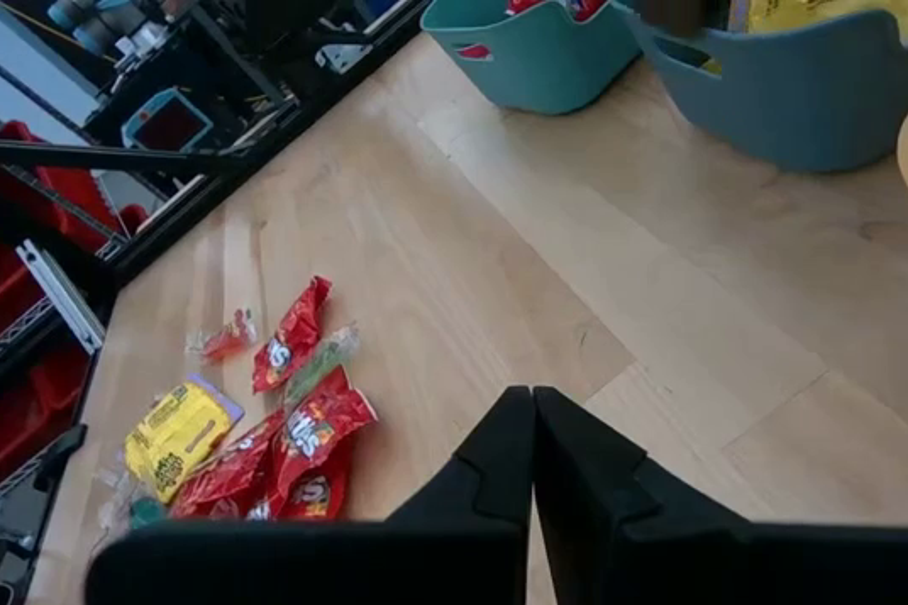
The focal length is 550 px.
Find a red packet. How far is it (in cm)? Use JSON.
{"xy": [283, 355], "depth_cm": 36.4}
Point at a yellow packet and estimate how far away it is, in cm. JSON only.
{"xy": [193, 416], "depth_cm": 37.3}
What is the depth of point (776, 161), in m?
0.240
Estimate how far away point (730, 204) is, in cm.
25.1
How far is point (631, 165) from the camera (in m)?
0.306
